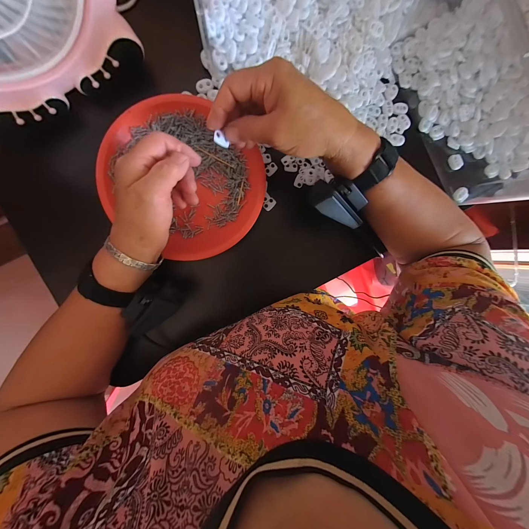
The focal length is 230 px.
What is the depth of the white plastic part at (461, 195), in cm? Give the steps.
Endpoints: (467, 188), (455, 201)
Physical size ≈ 2.6 cm
Apparent size = √((467 - 455)² + (201 - 188)²) = 18 px
Distance from the camera = focal length · physical size / apparent size = 230 · 2.6 / 18 = 33.2 cm
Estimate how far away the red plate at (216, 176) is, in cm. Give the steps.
Endpoints: (95, 177), (266, 177)
Physical size ≈ 21.8 cm
Apparent size = 266 - 95 = 171 px
Distance from the camera = focal length · physical size / apparent size = 230 · 21.8 / 171 = 29.3 cm
